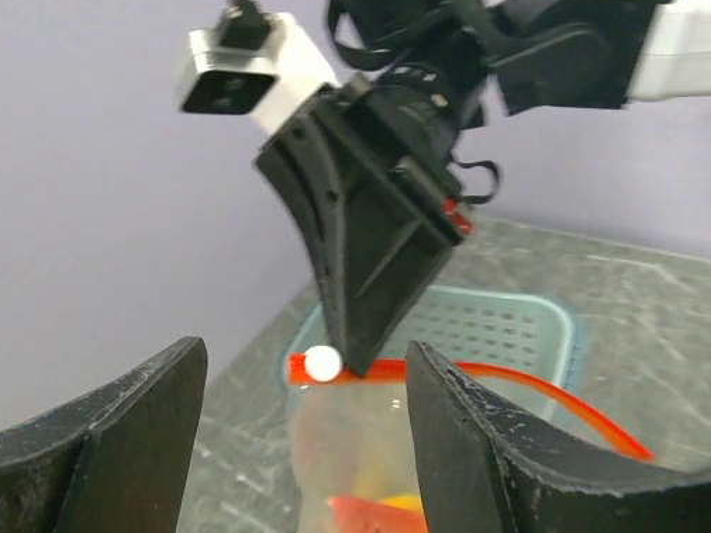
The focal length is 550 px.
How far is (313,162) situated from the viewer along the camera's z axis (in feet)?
0.845

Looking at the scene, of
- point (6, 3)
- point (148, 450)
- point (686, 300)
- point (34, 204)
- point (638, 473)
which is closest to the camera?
point (638, 473)

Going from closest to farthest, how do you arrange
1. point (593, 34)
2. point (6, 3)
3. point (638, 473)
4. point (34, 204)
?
point (638, 473) < point (593, 34) < point (6, 3) < point (34, 204)

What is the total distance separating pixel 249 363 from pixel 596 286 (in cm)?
52.9

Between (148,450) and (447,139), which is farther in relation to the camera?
(447,139)

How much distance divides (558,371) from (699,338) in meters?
0.315

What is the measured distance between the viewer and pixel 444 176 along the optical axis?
0.269 metres

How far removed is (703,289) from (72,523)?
33.86 inches

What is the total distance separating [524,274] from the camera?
34.03 inches

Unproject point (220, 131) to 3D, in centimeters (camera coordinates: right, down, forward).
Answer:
(-18.3, -18.2, 74.3)

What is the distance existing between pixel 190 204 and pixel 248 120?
0.485ft

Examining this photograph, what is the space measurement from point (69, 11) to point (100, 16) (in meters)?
0.034

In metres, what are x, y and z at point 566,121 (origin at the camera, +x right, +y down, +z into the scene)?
(0.318, -0.218, 0.854)

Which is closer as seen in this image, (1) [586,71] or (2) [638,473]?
(2) [638,473]

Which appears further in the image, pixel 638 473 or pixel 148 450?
pixel 148 450

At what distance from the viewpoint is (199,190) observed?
73.9cm

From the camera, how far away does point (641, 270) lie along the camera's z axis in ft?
2.679

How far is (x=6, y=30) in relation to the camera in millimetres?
518

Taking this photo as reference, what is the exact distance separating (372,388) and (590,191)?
0.765 meters

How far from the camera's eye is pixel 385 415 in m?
0.253

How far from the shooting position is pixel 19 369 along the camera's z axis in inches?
23.63

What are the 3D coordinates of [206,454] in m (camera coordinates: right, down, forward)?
(-0.205, 0.259, 0.736)

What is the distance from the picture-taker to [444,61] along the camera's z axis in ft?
0.989
